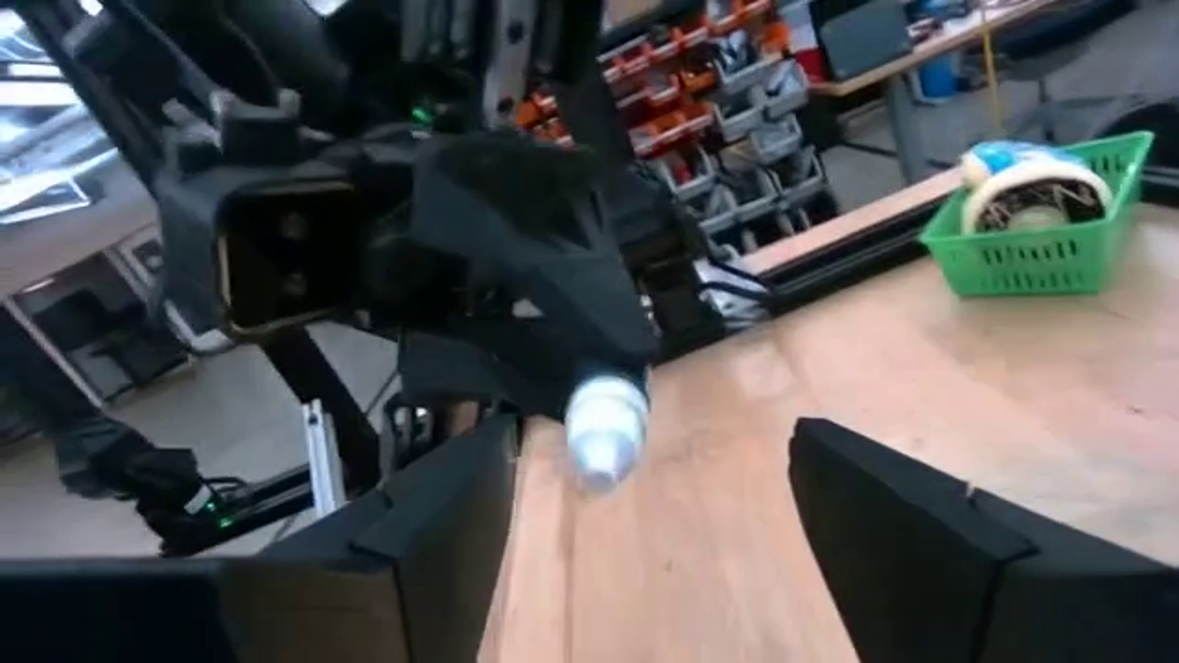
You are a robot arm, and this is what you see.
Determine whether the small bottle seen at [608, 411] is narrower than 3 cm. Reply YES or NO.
YES

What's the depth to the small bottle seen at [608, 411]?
Around 0.123 m

